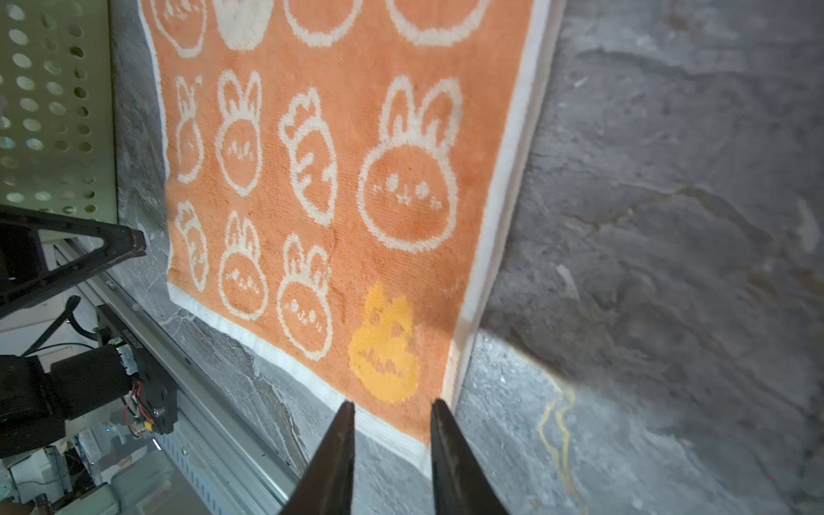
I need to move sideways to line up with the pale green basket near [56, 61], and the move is 27 cm left.
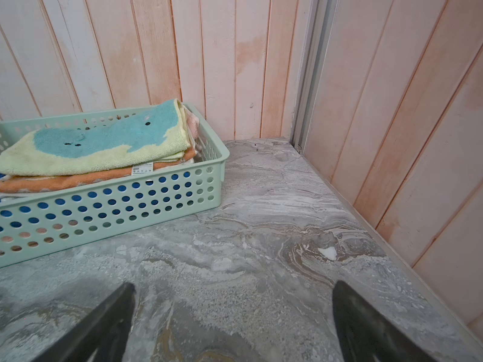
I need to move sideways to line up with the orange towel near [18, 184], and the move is 27 cm left.
